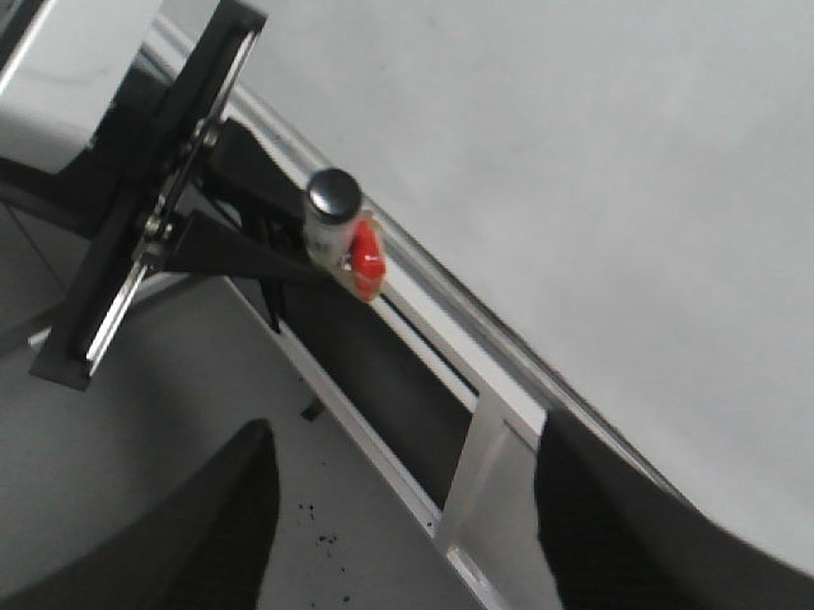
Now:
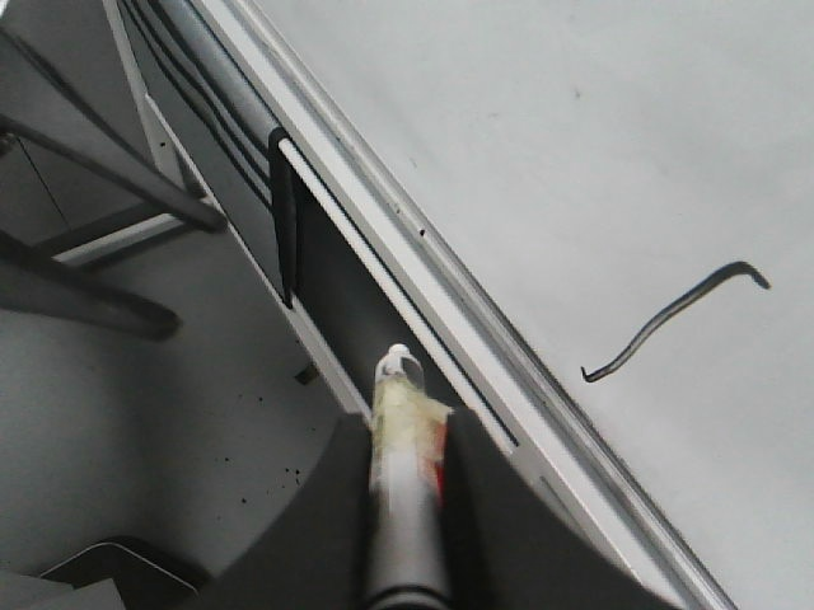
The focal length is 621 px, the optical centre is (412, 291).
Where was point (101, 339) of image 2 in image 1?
[110, 400]
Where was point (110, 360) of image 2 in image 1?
[120, 419]
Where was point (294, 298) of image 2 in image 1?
[280, 321]
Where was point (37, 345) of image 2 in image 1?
[49, 412]
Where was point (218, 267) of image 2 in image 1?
[218, 318]
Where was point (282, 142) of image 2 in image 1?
hidden
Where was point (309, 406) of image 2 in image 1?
[319, 441]
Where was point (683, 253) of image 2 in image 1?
[538, 141]
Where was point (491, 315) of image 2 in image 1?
[424, 266]
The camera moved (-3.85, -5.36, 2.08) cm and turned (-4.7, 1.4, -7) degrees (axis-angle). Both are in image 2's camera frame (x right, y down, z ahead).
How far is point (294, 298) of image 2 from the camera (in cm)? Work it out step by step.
In image 1: (280, 321)
Lens distortion: small
Without the rotation = (280, 321) rotated by (4.7, -1.4, 7) degrees = (264, 253)
Shift in y = 253 − 298 = -45 px
Pixels from centre = 253 − 291 = -38 px
Depth = (focal length × move down − pixels from centre × move ahead) / shift = (621 × (-5.36) − (-38) × 2.08) / (-45) = (-3328.56 − (-79.04)) / (-45) = -3249.52 / (-45) = 72.2 cm
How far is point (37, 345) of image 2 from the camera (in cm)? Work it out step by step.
In image 1: (49, 412)
Lens distortion: small
Without the rotation = (49, 412) rotated by (4.7, -1.4, 7) degrees = (23, 315)
Shift in y = 315 − 345 = -30 px
Pixels from centre = 315 − 291 = 24 px
Depth = (focal length × move down − pixels from centre × move ahead) / shift = (621 × (-5.36) − 24 × 2.08) / (-30) = (-3328.56 − 49.92) / (-30) = -3378.48 / (-30) = 112.6 cm
